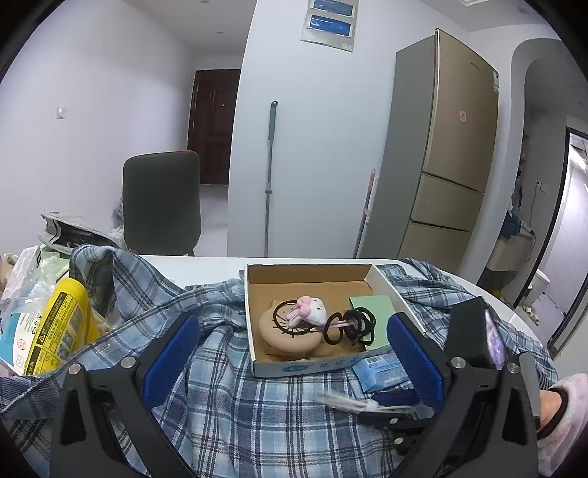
am i right that the point at 187,224 is further from camera than the point at 228,281
Answer yes or no. Yes
Let me know the depth of the point at 420,268. Roughly is fine. Answer in a sentence. From the viewpoint of this photo, the point at 420,268 is 53 cm away.
Check the photo: how much farther is the point at 464,264 than the point at 152,281? Roughly is fine. Answer in a sentence. Taking the point at 152,281 as the reference, the point at 464,264 is farther away by 109 cm.
I need to know which of the point at 450,119 and the point at 190,411 is farther from the camera. Answer in a sentence. Between the point at 450,119 and the point at 190,411, the object deeper in the scene is the point at 450,119.
